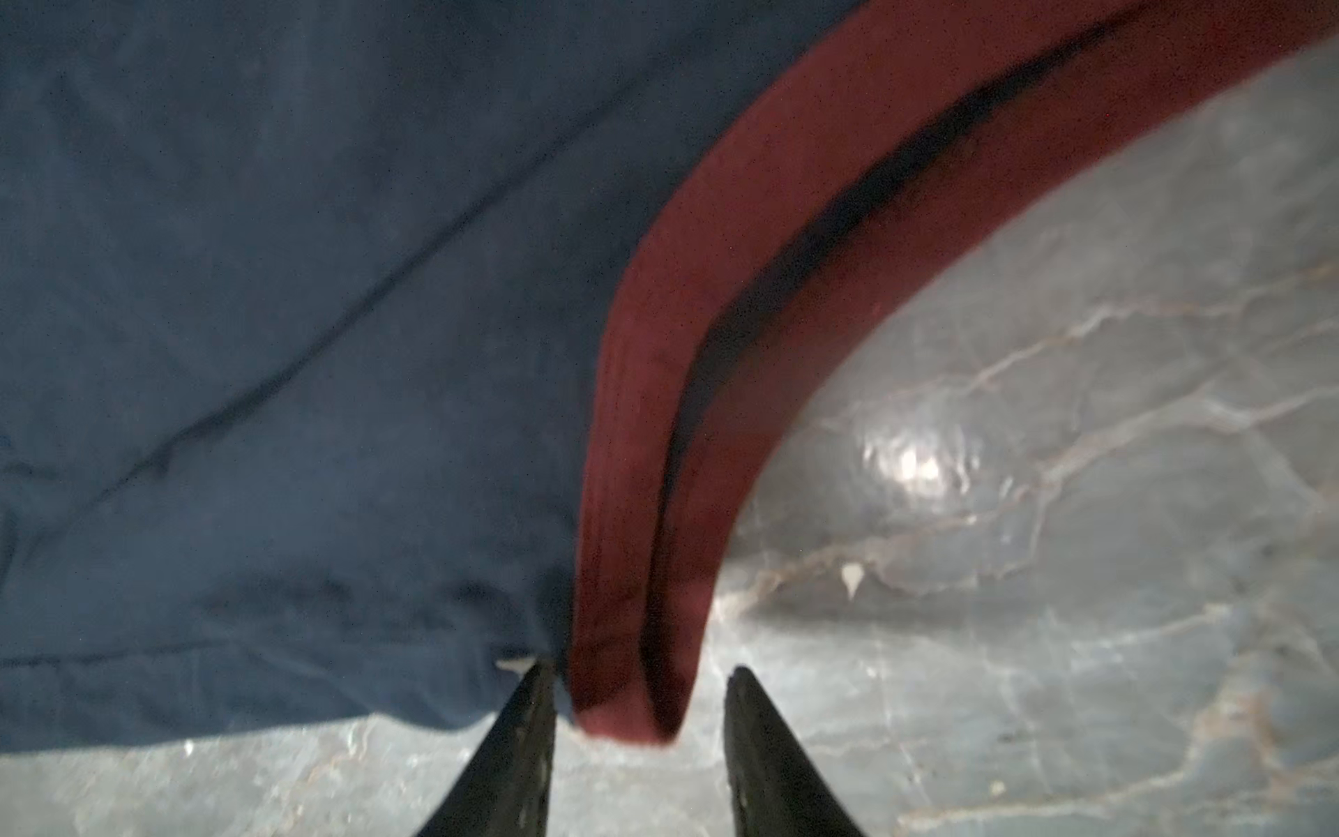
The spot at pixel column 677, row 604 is 0 mm above the work surface.
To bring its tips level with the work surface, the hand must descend 16 mm.
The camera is 87 mm above the work surface.
